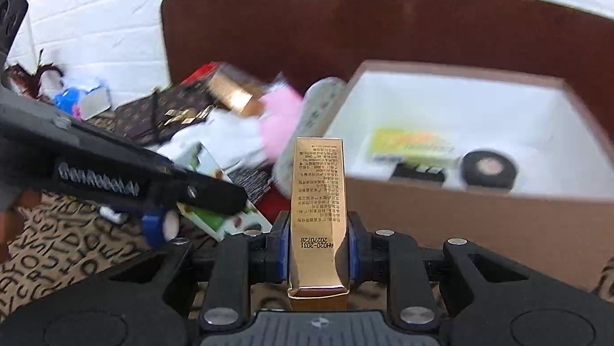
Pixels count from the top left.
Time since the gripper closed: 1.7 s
Teleop here, how wide is the gold box at pixel column 317, row 202 so I can set the jaws? In mm, please. Tell me briefly.
Answer:
About 21 millimeters across.
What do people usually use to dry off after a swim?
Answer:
A towel
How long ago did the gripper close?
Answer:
The gripper closed 1.7 s ago.
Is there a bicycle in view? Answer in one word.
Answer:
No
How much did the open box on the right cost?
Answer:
I can't tell its price from the photo.
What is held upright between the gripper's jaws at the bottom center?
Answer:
It is a narrow gold box with small printed text.
